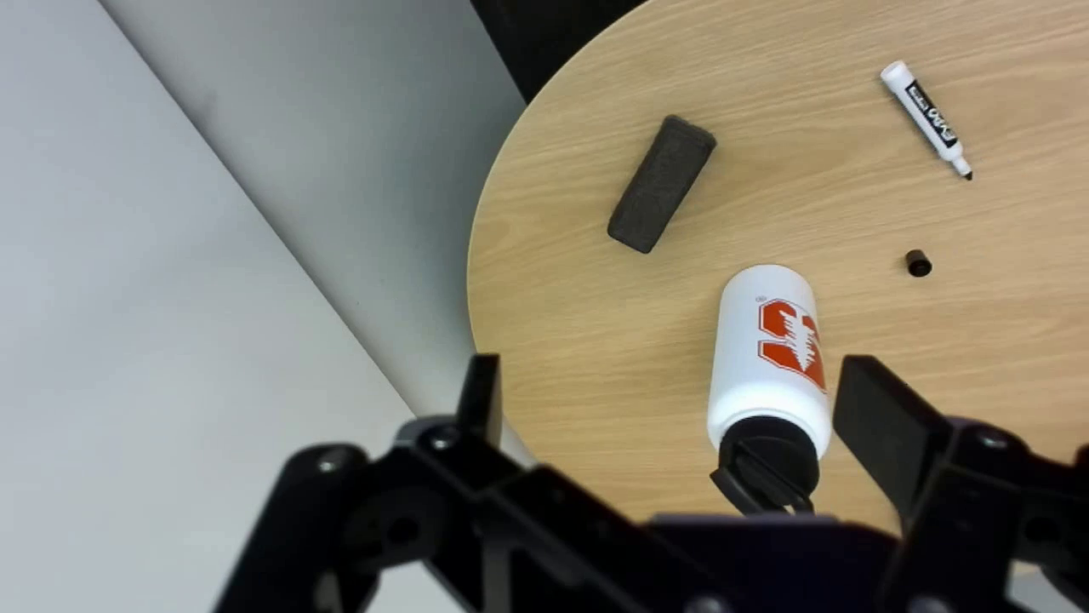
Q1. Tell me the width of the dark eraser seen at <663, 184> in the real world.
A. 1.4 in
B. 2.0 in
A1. B

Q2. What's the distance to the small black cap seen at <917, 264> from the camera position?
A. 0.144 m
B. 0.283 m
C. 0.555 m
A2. C

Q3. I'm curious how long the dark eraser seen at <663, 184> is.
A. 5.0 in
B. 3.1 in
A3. A

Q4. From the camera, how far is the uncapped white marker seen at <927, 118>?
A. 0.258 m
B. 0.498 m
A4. B

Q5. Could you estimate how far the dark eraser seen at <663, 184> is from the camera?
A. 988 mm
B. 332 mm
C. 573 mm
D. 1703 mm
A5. C

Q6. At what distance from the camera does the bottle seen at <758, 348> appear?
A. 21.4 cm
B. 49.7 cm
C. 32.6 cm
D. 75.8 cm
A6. B

